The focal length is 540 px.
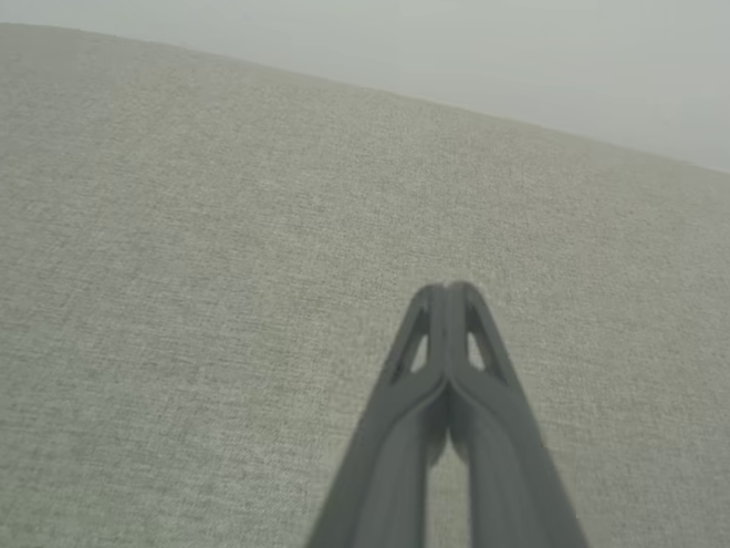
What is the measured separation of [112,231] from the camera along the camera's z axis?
270 millimetres

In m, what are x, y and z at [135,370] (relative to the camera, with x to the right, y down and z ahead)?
(-0.083, 0.035, 0.218)

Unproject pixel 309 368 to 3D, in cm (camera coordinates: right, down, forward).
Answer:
(-2.1, 3.7, 22.4)

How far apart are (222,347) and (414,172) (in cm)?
17.3

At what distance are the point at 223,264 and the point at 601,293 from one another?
0.19m

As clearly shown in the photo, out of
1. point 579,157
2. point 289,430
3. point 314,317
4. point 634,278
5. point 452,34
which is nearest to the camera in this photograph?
point 289,430

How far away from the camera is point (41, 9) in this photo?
0.69m

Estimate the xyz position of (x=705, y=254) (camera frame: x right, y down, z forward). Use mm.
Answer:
(218, -13, 318)

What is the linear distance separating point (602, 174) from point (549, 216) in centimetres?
9.8

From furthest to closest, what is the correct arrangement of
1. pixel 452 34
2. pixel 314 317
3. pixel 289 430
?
1. pixel 452 34
2. pixel 314 317
3. pixel 289 430

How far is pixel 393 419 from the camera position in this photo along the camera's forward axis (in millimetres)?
75

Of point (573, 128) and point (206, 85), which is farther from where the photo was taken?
point (573, 128)

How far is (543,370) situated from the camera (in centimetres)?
23.4

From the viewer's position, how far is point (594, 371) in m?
0.24

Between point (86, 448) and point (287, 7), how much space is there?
55.9cm

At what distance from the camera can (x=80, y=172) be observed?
303 millimetres

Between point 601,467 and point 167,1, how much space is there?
667 mm

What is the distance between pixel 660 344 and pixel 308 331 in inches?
6.72

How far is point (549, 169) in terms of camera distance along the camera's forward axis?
380 mm

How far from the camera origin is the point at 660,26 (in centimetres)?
55.4

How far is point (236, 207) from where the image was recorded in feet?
0.97

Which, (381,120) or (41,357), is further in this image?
(381,120)

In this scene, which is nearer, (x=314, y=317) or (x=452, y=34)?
(x=314, y=317)
